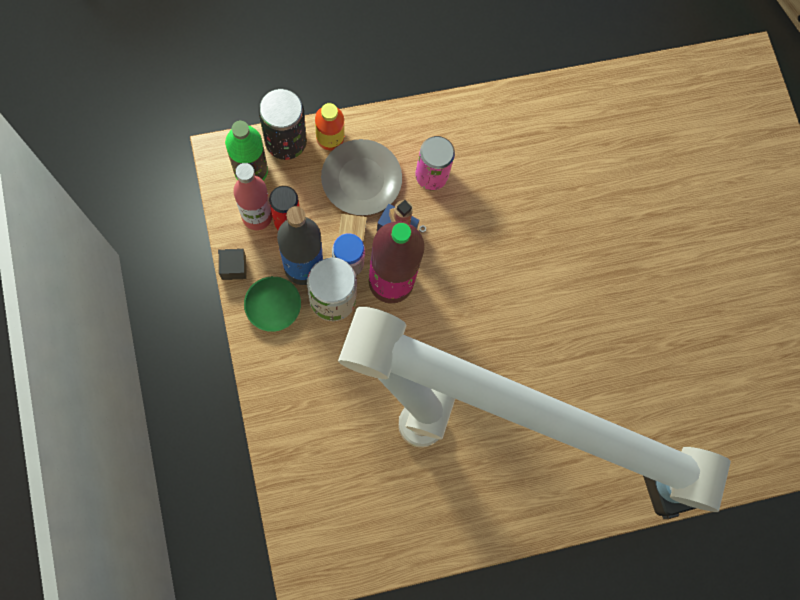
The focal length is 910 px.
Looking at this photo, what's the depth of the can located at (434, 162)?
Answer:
1.69 m.
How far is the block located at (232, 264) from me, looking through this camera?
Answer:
1.70 m.
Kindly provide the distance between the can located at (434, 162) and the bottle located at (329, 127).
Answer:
0.21 m.
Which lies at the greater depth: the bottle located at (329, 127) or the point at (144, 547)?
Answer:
The point at (144, 547).
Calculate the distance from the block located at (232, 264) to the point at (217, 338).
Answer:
0.72 m.
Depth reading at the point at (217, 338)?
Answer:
2.38 m.
